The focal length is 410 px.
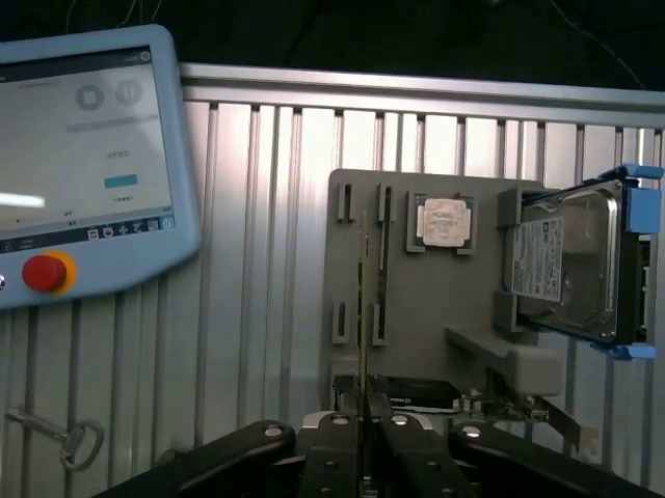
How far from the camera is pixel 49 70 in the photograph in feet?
1.165

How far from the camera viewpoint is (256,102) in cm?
39.0

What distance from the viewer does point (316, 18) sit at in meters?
1.197

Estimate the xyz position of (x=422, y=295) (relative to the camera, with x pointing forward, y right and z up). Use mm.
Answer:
(384, 85, -39)

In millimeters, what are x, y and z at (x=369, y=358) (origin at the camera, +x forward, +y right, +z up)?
(380, 35, -97)

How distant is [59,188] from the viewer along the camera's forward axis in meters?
0.351

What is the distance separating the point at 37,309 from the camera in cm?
37.9

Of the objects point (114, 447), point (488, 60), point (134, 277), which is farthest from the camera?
point (488, 60)

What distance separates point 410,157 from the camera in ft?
1.292

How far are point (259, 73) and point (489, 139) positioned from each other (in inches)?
9.12

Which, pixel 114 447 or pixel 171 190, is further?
pixel 114 447

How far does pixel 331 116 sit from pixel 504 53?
1098 millimetres

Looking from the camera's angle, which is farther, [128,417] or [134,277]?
[128,417]

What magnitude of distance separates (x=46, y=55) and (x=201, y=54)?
0.954 meters

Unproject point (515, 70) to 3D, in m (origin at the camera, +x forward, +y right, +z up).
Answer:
(1.231, 0.560, 0.560)

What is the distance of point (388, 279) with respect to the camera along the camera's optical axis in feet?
1.228

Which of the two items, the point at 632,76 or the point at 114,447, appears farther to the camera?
the point at 632,76

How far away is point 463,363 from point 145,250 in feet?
0.999

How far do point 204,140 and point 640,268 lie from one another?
357 mm

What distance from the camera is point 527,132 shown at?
1.307 ft

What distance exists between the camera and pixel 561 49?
1248mm

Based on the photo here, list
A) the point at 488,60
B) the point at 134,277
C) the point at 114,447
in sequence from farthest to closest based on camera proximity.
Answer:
the point at 488,60 > the point at 114,447 > the point at 134,277

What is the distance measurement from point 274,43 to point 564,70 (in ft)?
2.910
